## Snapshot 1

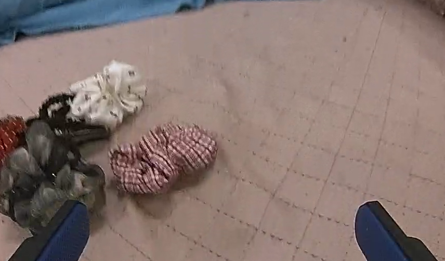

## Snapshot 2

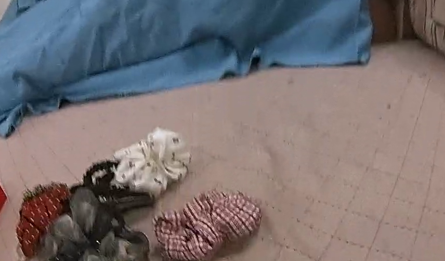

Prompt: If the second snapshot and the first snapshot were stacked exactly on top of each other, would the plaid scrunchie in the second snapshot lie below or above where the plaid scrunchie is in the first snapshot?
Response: below

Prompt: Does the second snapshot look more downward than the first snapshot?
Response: no

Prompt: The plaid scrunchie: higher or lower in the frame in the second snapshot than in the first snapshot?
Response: lower

